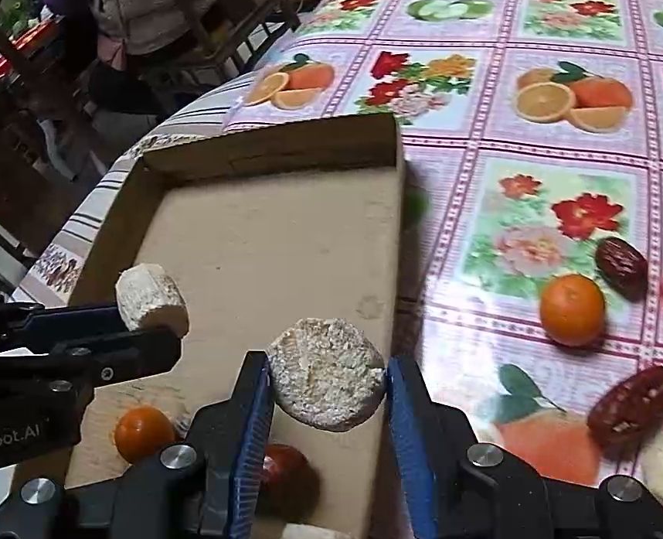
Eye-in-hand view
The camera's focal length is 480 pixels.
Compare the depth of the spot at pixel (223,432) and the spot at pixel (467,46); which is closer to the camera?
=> spot at pixel (223,432)
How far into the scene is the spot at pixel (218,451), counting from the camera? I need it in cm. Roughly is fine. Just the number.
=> 9
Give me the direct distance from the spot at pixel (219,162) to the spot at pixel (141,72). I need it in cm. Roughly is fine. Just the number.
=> 121
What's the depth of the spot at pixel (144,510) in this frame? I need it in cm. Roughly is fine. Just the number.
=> 7
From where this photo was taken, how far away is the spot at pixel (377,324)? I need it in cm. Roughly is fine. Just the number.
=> 25
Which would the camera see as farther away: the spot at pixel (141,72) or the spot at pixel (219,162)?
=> spot at pixel (141,72)
